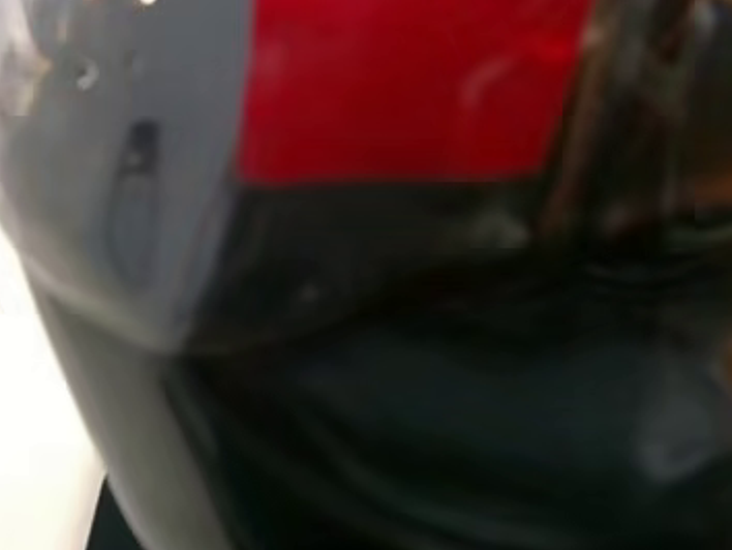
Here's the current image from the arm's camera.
<question>Is pixel column 242, row 542 farther from the camera than pixel column 205, row 104? Write 1 for yes and 0 for no.</question>
<answer>0</answer>
<question>If you stretched a string from pixel column 205, row 536 straight to pixel column 205, row 104, how long would it be in mm?</question>
<answer>Approx. 69 mm.</answer>
<question>How far from the camera would you say pixel column 139, row 501 is in mm?</question>
<answer>Approx. 128 mm.</answer>
<question>Which lies at a shorter distance from the camera: pixel column 307, row 94 or pixel column 447, row 493?</question>
<answer>Pixel column 447, row 493.</answer>
<question>Give the depth of pixel column 168, row 478 relative to the camera. Report lengths in mm.</question>
<answer>Approx. 125 mm.</answer>
<question>Give the 3D distance separating pixel column 447, row 493 and pixel column 242, row 542. Report lengths in mm.</question>
<answer>Approx. 28 mm.</answer>
<question>how far away is pixel column 205, row 536 from the camera in this shot
Report lengths in mm.</question>
<answer>Approx. 115 mm.</answer>
